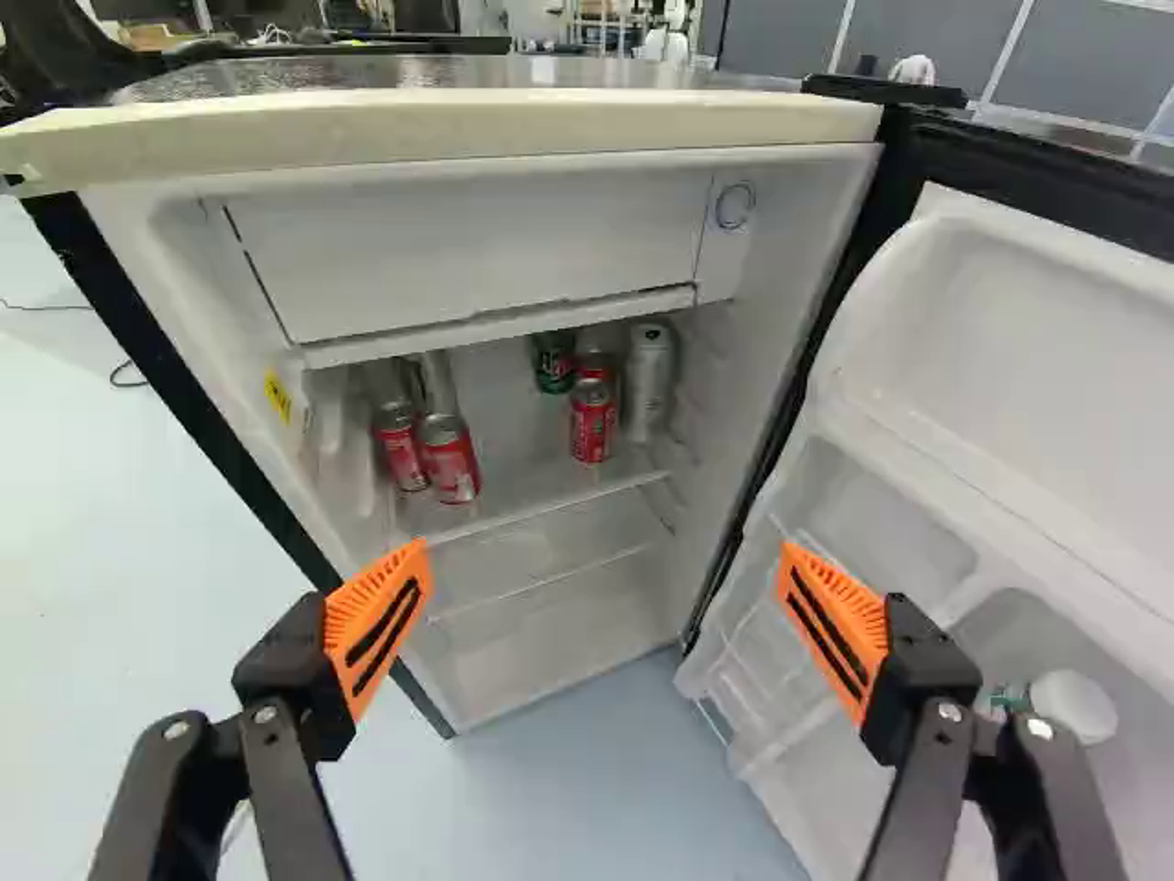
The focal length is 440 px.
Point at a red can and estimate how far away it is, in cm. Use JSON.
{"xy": [446, 445], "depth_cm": 47.7}
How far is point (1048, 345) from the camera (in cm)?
24.2
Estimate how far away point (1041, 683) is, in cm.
25.3
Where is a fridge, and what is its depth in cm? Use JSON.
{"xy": [914, 303], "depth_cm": 28.2}
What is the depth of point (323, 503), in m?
0.322
